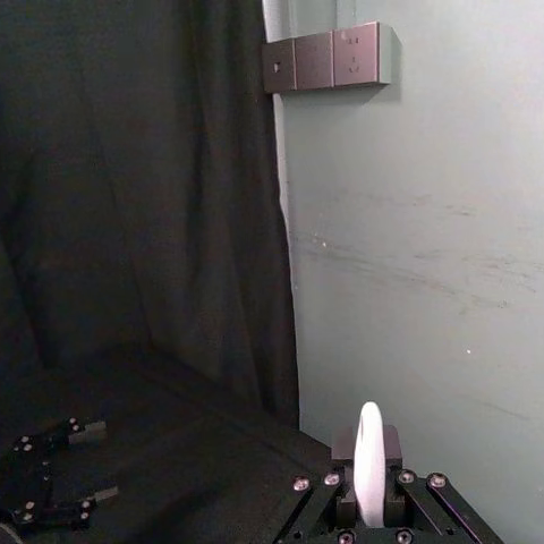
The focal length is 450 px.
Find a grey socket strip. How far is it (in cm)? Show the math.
Position in the image: (329, 58)
Edges: (326, 32), (331, 87)
Size in the image = √((331 - 326)² + (87 - 32)²) = 55 px
Actual size ≈ 8.8 cm
Depth = focal length · actual size / size in the image = 450 · 8.8 / 55 = 72.0 cm
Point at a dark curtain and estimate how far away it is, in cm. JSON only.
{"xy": [120, 204], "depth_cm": 82.8}
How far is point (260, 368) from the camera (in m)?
1.051
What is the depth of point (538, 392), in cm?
71.8
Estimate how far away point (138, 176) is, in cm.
82.8
